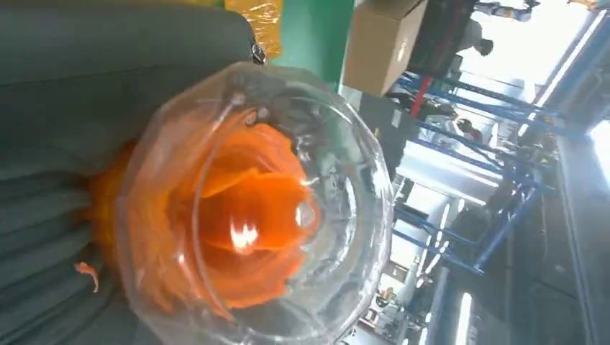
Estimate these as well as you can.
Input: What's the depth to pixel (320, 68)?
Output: That's 681 millimetres.
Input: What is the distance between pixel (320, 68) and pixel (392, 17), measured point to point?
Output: Straight line: 211 millimetres.
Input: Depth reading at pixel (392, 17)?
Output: Looks like 705 millimetres.
